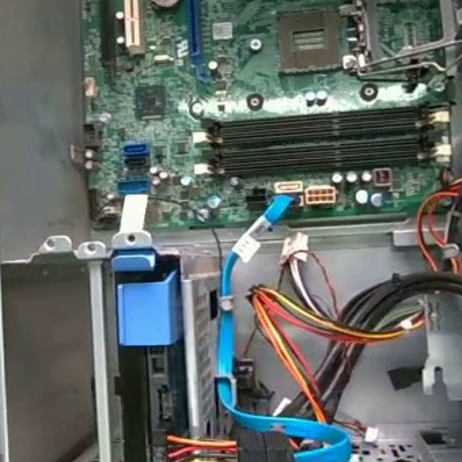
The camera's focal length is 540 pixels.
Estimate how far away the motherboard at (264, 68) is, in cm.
36.0
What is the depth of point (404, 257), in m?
0.357
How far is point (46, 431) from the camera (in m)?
0.296
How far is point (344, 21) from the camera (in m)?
0.354
